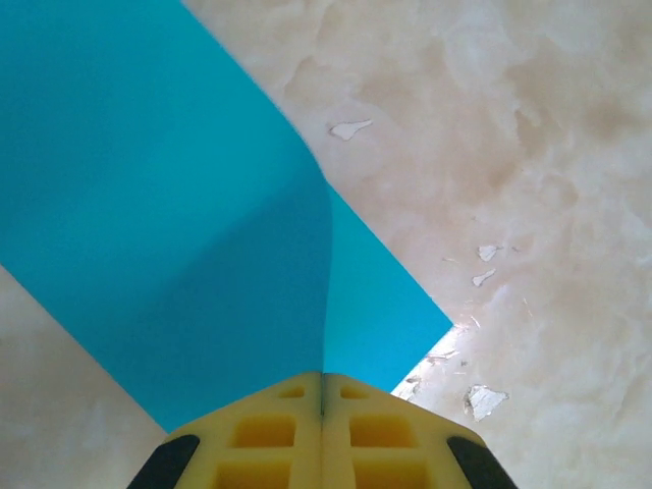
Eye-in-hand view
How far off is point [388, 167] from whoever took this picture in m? 0.152m.
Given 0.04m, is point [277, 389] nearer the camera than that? No.
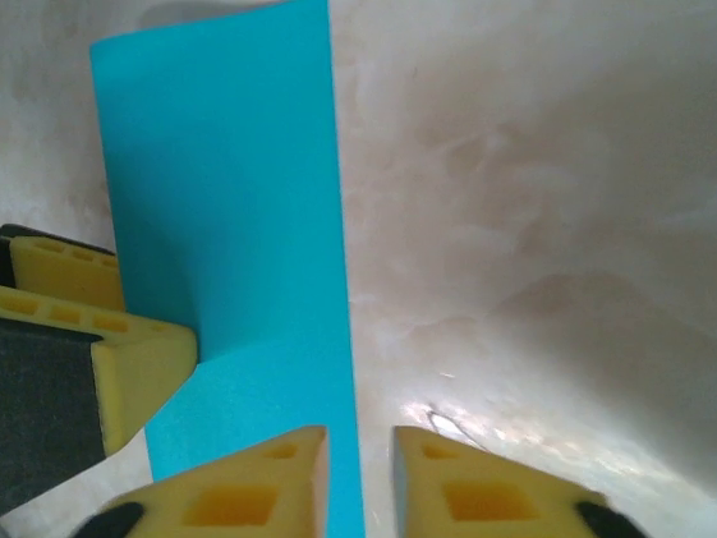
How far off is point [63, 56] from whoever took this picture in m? 0.223m.
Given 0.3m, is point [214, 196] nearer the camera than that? Yes.
